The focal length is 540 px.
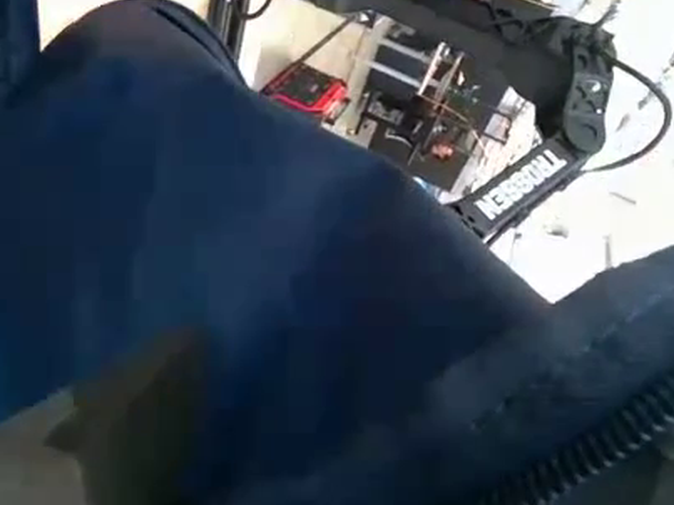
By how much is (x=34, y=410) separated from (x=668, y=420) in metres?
0.077

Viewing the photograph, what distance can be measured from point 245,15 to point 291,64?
108.75 inches

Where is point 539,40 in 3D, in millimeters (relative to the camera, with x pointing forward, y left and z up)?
(528, -188, 198)

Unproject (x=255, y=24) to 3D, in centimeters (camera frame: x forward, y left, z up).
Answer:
(72.5, 11.1, 30.7)

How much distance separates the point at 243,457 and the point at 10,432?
49 millimetres

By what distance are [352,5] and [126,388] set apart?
57.0 cm

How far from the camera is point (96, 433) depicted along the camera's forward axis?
0.060m

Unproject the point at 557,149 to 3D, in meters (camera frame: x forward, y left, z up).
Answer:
(0.505, -0.195, 0.092)

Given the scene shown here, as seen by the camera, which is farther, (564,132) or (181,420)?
(564,132)

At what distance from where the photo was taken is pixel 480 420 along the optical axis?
3.14 inches

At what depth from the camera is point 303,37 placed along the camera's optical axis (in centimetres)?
325.4

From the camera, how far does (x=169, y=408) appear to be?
0.269 feet

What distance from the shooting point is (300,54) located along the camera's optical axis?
333.1 centimetres

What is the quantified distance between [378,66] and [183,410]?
5232 mm

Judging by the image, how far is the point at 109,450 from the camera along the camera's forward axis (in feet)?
0.199

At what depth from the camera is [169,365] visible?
8.1 cm

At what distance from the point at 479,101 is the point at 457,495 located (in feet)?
17.524

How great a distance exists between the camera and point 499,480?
7.5 centimetres

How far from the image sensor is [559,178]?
0.496 meters
